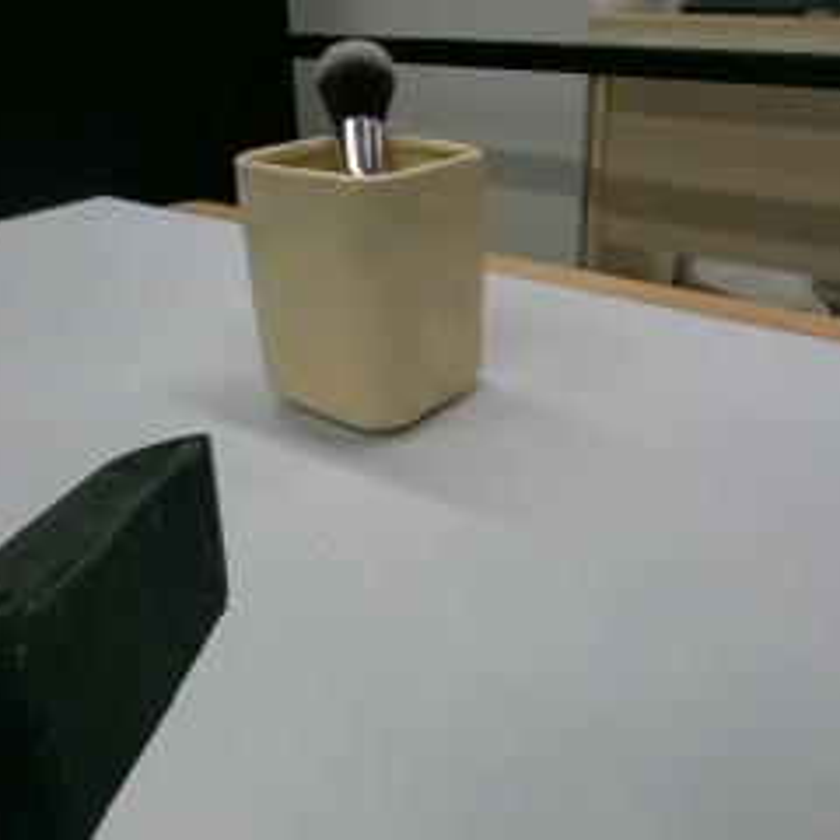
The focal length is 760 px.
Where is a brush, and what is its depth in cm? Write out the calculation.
Pixel: (351, 78)
Endpoints: (327, 106), (386, 106)
Span in the image = 386 - 327 = 59 px
True span ≈ 2.6 cm
Distance from the camera = focal length × true span / span in the image = 760 × 2.6 / 59 = 33.5 cm
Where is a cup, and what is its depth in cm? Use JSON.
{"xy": [362, 239], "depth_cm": 27.6}
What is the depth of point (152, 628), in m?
0.077
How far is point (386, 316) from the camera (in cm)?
29.3
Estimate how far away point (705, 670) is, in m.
0.214
